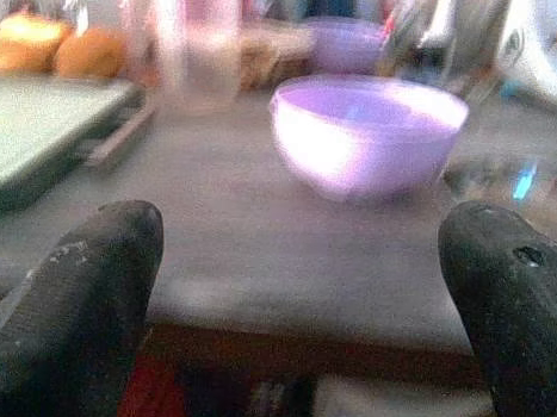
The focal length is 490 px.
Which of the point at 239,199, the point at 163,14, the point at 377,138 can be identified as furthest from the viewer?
the point at 163,14

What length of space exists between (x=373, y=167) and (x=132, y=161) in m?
0.19

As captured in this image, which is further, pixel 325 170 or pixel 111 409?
pixel 325 170

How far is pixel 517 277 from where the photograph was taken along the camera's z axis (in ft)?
0.24

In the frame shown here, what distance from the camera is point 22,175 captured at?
29.8cm

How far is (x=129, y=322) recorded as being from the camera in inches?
3.11

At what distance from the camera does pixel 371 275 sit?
0.859ft

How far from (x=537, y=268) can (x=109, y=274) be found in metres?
0.06

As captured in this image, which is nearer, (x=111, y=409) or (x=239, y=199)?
(x=111, y=409)

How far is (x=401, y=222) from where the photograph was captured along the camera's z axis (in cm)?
31.3

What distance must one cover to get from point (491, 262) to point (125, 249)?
60 mm

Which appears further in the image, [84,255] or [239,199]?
[239,199]

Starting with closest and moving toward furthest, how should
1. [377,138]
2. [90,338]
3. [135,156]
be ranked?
1. [90,338]
2. [377,138]
3. [135,156]

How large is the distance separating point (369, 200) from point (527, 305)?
263mm

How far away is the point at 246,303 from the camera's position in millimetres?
240

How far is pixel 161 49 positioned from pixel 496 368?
46.3 cm

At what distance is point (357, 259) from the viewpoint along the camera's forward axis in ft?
0.90

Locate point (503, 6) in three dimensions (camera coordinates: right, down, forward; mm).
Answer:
(337, -302, 713)

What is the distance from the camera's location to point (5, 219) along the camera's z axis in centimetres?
28.4

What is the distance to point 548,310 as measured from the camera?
0.216 ft

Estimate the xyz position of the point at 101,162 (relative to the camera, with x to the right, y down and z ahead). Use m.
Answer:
(-0.129, -0.033, 0.349)

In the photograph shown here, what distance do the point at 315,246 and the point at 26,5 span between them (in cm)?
64.2

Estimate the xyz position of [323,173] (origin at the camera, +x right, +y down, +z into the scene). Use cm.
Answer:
(3.0, -2.4, 32.4)
